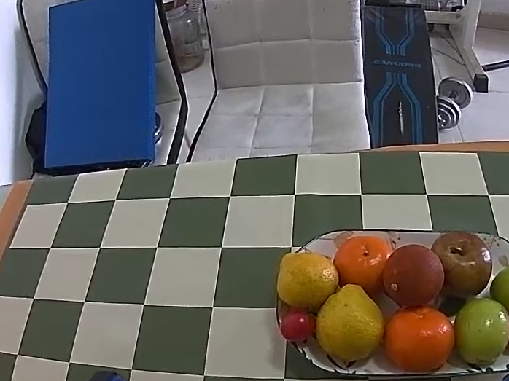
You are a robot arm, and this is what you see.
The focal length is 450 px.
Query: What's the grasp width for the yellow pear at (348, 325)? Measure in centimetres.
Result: 6.0 centimetres
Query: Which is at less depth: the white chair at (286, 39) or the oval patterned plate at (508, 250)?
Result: the oval patterned plate
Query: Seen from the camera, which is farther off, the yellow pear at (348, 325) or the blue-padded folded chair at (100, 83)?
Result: the blue-padded folded chair
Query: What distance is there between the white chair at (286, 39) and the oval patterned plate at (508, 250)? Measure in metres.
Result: 0.839 metres
